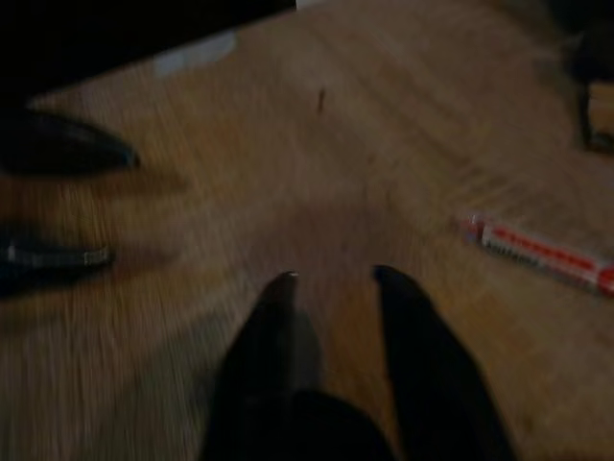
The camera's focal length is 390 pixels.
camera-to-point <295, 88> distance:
23.0 cm
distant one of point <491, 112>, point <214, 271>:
point <491, 112>
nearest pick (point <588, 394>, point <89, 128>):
point <588, 394>
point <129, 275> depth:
15.8 cm
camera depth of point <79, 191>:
19.8 cm
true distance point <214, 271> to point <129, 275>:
3.8 cm
